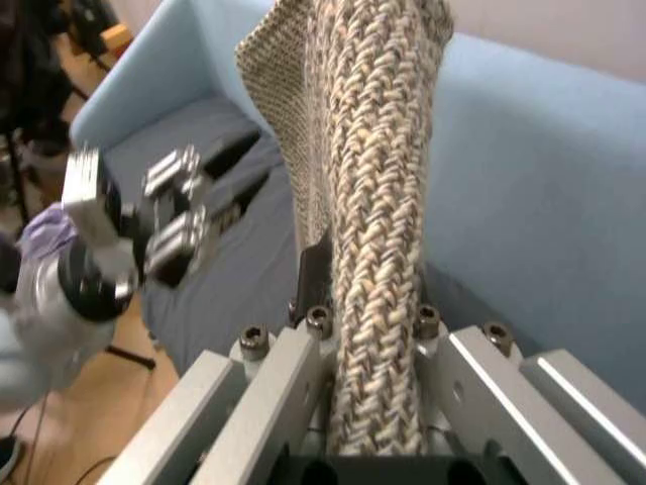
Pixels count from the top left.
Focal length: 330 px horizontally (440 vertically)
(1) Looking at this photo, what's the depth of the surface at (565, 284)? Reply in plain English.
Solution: The surface at (565, 284) is at a depth of 0.582 m.
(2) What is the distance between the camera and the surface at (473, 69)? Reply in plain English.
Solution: From where the picture was taken, the surface at (473, 69) is about 0.600 m away.
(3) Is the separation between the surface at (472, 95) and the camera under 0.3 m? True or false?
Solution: false
